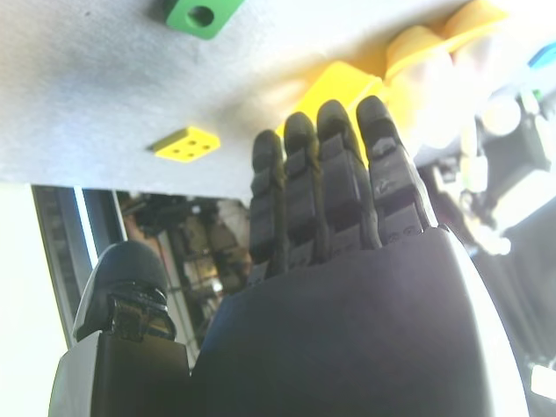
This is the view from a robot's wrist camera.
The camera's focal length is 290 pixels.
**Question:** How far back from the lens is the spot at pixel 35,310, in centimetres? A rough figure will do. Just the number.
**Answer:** 32

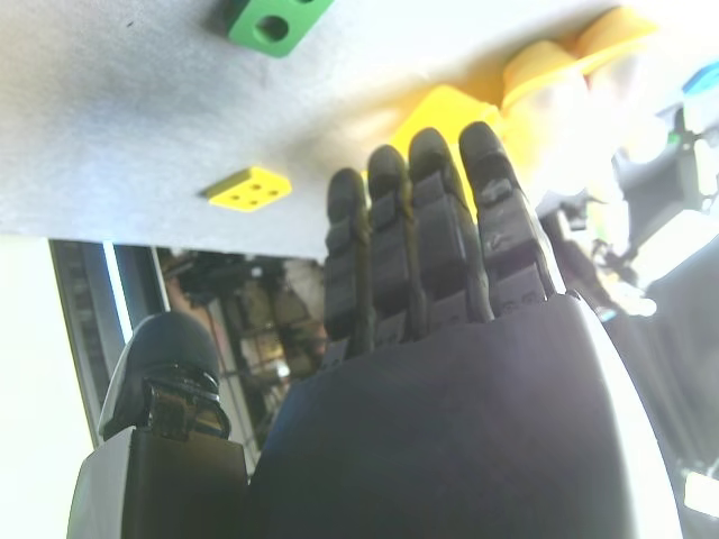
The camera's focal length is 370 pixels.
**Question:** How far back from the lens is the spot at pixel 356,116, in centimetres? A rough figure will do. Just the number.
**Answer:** 20

